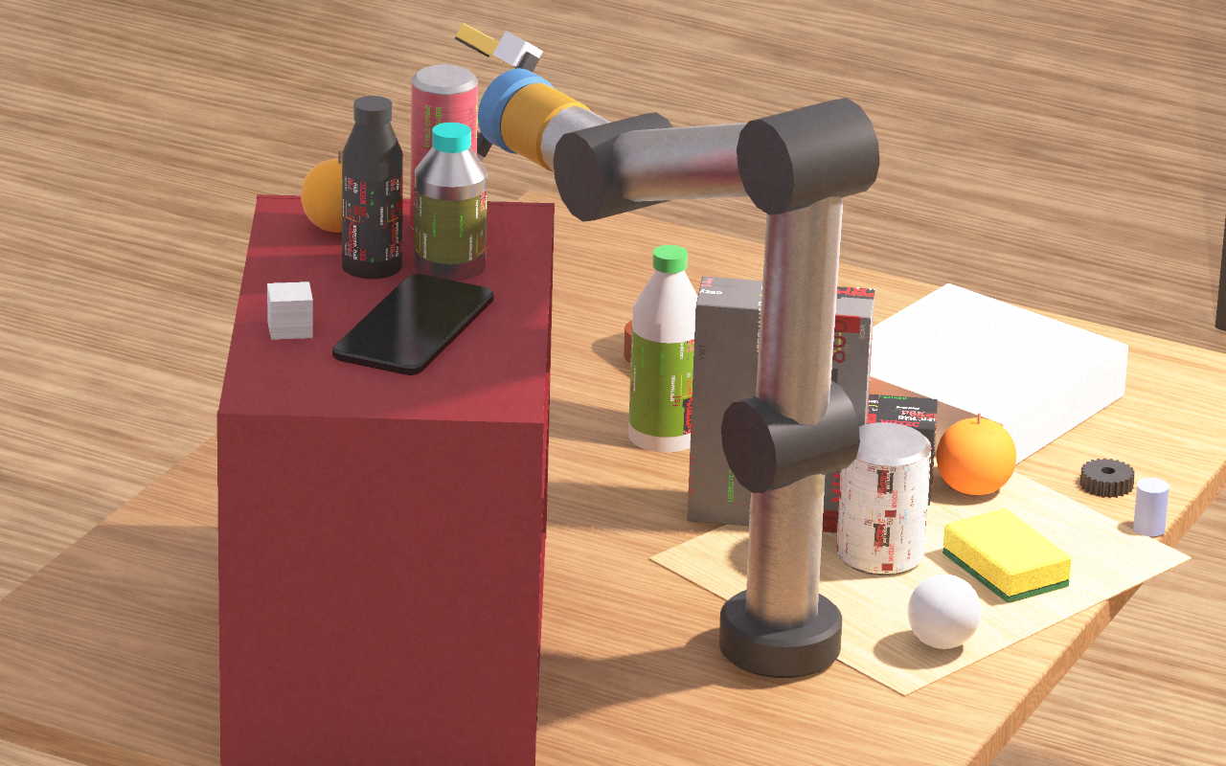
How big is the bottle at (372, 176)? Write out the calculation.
Actual size ≈ 14.7 cm
Opposite edges: (372, 96), (372, 278)
Size in pixels = 278 − 96 = 182 px
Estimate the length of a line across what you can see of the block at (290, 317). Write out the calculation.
Actual size ≈ 4.3 cm
Opposite edges: (289, 282), (291, 338)
Size in pixels = √((291 − 289)² + (338 − 282)²) = 56 px
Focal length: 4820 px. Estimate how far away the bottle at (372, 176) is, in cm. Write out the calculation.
Depth = focal length × actual size / size in pixels = 4820 × 14.7 / 182 = 389.3 cm
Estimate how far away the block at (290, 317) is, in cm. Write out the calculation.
Depth = focal length × actual size / size in pixels = 4820 × 4.3 / 56 = 370.1 cm
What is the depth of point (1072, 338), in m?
4.327
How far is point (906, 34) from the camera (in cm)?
684.3
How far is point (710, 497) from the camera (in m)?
4.094
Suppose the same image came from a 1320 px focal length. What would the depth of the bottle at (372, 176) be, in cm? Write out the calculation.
Depth = focal length × actual size / size in pixels = 1320 × 14.7 / 182 = 106.6 cm
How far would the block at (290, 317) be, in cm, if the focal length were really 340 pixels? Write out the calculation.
Depth = focal length × actual size / size in pixels = 340 × 4.3 / 56 = 26.1 cm
